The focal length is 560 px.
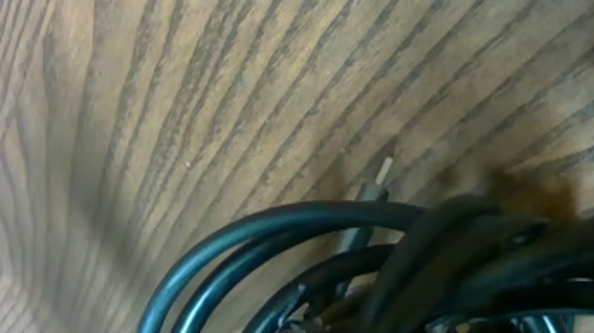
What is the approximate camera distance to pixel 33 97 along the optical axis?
0.22m

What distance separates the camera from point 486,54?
108 millimetres

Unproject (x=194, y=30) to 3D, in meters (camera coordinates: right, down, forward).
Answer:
(-0.027, -0.036, 0.153)

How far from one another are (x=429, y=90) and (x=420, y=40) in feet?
0.04

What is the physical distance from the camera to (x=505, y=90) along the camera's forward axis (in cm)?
10.9

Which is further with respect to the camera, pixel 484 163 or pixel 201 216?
pixel 201 216

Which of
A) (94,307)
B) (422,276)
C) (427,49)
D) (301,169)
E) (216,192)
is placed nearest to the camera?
(422,276)

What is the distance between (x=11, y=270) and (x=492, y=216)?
28.0 centimetres

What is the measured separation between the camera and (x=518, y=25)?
4.00 inches

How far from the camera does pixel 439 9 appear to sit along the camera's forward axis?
110 millimetres

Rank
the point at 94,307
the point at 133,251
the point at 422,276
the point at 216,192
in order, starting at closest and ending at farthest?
the point at 422,276, the point at 216,192, the point at 133,251, the point at 94,307

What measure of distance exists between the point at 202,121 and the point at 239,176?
0.02 meters

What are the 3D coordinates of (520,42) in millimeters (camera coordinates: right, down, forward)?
(43, -24, 103)

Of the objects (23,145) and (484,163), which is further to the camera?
(23,145)

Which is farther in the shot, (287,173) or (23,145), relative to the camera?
(23,145)

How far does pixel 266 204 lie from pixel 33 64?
102 mm

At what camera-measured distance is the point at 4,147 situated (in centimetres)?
24.9

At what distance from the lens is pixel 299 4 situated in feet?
0.42

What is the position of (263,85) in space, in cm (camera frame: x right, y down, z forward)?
(-0.8, -2.1, 14.7)

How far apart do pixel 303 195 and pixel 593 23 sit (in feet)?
0.29

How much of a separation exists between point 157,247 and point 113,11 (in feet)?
0.29

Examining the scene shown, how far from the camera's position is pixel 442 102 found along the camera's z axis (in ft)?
0.39

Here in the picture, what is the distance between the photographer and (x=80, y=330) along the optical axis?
0.30 metres
